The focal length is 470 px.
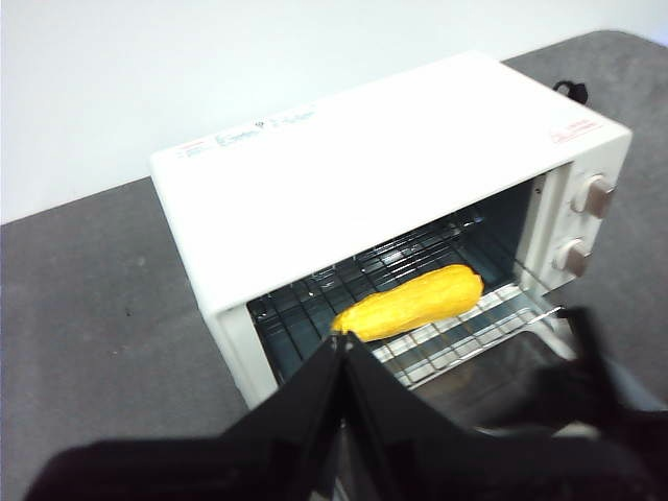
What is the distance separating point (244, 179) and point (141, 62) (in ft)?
1.23

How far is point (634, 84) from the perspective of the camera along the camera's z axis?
806 mm

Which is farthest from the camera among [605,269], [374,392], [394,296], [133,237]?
[133,237]

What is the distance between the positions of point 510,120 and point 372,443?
37.7cm

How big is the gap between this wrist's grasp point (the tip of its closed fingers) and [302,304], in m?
0.39

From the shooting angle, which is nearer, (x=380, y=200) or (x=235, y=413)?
(x=380, y=200)

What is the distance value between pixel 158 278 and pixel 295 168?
0.30 m

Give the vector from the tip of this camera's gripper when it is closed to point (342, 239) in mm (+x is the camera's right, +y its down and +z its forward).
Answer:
(0, -38, 199)

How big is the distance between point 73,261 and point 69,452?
65.6 cm

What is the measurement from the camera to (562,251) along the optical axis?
44.6cm

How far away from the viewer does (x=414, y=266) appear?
53.5 cm

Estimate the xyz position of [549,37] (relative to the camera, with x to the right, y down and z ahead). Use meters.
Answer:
(0.404, -0.418, 0.928)

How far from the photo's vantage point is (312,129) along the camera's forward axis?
425 mm

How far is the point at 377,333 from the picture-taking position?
0.40 meters

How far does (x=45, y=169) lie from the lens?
0.68 meters

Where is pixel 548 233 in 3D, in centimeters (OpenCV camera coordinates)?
(18.3, -1.6, 42.1)

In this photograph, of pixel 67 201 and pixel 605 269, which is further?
pixel 67 201

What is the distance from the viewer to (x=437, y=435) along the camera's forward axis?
78mm

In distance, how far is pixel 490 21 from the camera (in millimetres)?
846

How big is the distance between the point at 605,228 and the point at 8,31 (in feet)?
2.47

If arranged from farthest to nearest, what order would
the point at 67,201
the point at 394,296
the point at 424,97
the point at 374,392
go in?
the point at 67,201, the point at 424,97, the point at 394,296, the point at 374,392

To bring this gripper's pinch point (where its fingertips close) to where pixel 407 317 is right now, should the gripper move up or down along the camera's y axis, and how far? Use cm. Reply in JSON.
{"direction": "down", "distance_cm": 2.8}

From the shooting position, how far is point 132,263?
0.61 meters

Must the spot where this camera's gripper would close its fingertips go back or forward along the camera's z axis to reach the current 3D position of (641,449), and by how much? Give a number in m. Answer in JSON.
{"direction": "forward", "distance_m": 0.111}

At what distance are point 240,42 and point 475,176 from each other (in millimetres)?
474

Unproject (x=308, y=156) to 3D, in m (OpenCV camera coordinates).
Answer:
(-0.028, -0.080, 0.397)

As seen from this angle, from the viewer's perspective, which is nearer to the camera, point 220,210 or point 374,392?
point 374,392
